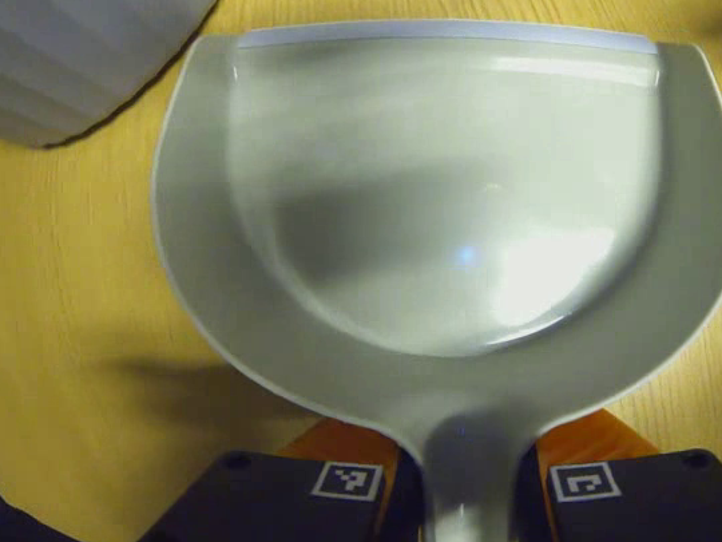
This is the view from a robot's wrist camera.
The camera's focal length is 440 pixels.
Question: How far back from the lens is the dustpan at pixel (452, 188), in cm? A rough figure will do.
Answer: 15 centimeters

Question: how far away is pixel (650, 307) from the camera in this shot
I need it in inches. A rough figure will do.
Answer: 5 inches

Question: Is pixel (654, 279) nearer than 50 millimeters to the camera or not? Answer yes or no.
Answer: no

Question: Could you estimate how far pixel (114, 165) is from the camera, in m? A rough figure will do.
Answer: 0.19 meters

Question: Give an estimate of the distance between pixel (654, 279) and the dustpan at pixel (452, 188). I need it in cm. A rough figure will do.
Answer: 8 centimeters

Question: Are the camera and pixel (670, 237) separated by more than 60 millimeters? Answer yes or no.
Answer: yes

